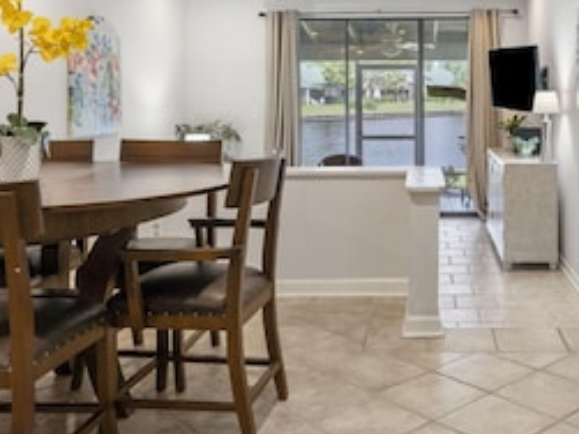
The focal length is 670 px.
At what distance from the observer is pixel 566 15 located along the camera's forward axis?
5209mm

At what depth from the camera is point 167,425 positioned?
2510 millimetres

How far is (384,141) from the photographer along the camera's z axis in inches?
316

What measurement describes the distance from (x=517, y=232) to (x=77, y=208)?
4.54 m

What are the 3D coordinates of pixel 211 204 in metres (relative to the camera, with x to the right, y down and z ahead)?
(-0.31, -0.07, 2.97)

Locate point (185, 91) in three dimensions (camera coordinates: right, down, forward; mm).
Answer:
(-1159, -1498, 8107)

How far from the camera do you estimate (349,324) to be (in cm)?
345

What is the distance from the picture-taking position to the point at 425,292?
10.4ft

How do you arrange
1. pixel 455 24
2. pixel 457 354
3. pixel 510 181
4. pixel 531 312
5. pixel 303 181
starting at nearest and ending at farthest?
1. pixel 457 354
2. pixel 303 181
3. pixel 531 312
4. pixel 510 181
5. pixel 455 24

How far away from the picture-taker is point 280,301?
3950 mm

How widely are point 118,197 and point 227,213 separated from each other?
2443 millimetres

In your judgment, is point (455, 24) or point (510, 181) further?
point (455, 24)

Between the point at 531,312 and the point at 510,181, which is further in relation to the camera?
the point at 510,181

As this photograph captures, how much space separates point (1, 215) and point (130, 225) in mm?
484

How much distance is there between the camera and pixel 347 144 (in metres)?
8.13

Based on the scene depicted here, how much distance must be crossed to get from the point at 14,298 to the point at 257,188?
2.55 feet

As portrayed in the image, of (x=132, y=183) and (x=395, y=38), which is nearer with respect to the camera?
(x=132, y=183)

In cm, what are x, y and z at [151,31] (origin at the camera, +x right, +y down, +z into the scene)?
(-136, -191, 705)

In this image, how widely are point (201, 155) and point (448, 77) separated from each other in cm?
524

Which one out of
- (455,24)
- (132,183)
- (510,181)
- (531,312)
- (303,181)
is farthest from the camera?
(455,24)

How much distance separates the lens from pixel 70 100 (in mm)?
5595

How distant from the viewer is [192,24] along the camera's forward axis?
799 cm

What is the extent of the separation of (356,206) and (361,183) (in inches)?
5.3
